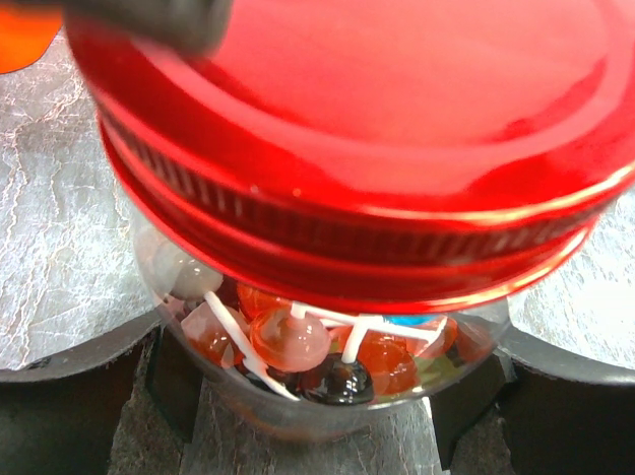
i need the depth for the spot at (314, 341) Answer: around 7.7cm
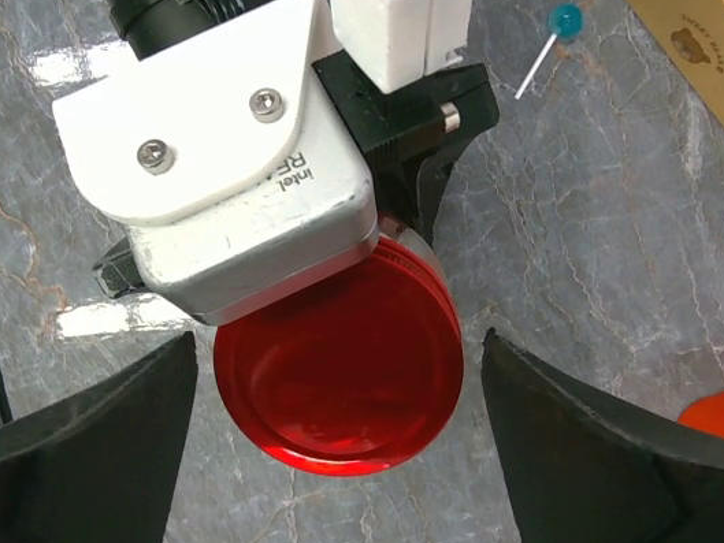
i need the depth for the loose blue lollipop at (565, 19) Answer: around 24.0cm
